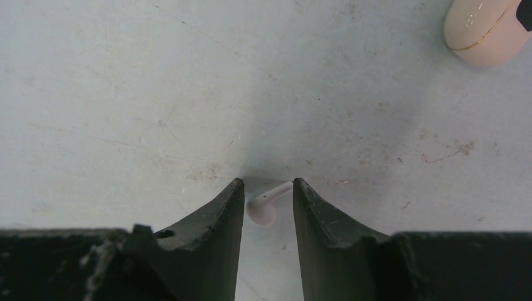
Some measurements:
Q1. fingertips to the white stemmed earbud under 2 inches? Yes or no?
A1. Yes.

